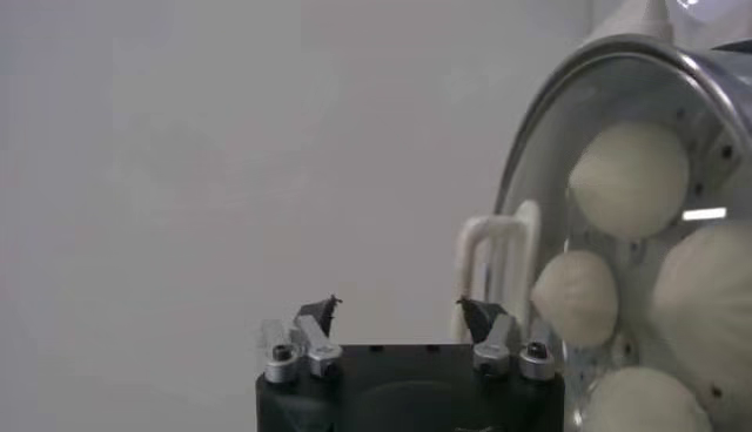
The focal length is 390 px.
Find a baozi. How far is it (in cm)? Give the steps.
Pixel: (629, 176)
Edges: (605, 231), (658, 125)
Size in the image = √((658 − 605)² + (231 − 125)²) = 119 px
Actual size ≈ 7.8 cm
Depth = focal length × actual size ÷ size in the image = 390 × 7.8 ÷ 119 = 25.6 cm
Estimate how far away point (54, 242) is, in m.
0.54
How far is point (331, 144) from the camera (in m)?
0.60
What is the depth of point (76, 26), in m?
0.59
